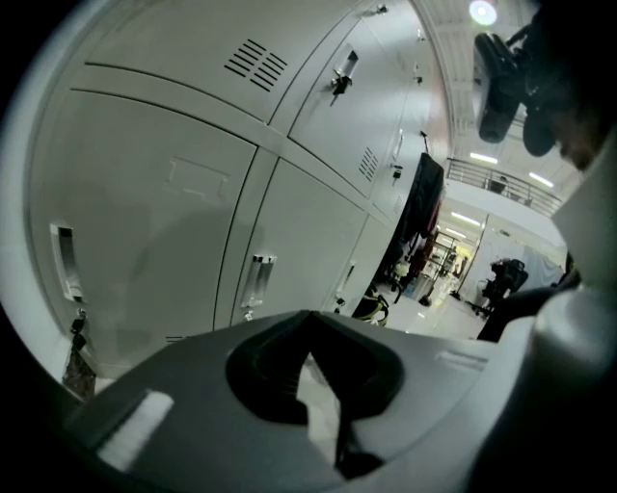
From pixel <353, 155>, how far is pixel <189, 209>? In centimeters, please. 29.3 centimeters.
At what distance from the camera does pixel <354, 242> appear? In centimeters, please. 38.9 centimeters.
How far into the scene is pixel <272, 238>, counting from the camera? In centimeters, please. 22.4 centimeters.
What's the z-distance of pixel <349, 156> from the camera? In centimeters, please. 25.6 centimeters.
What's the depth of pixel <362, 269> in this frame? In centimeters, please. 50.7 centimeters.
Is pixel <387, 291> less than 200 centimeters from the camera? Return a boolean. True
